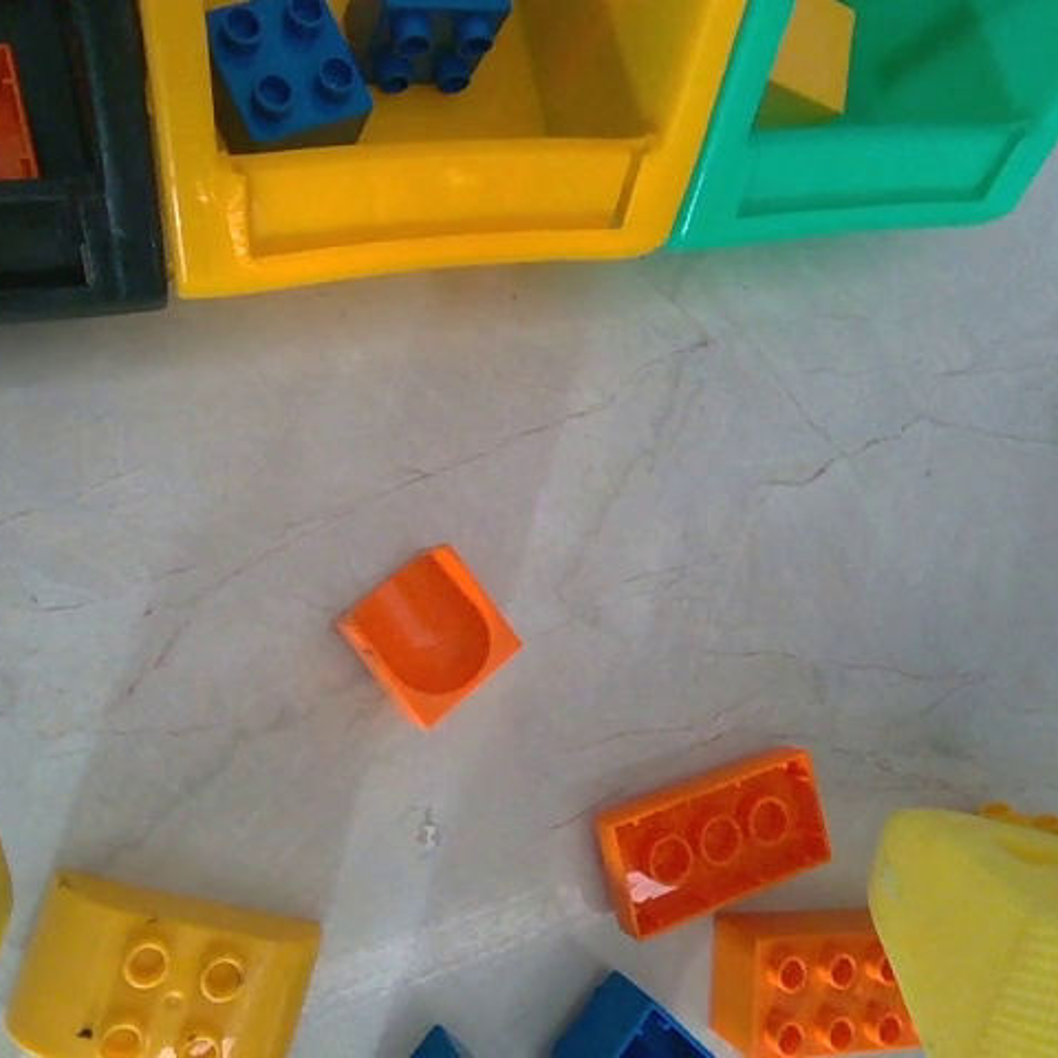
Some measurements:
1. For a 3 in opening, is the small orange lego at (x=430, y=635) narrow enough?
Yes
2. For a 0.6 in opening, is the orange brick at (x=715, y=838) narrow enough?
No
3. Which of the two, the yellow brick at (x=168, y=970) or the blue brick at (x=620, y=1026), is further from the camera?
The blue brick is the more distant one.
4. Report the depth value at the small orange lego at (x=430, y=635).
20.8 cm.
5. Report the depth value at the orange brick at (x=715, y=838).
Maybe 23.3 cm.
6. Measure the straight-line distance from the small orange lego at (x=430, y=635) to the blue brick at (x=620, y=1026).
About 10.8 cm.
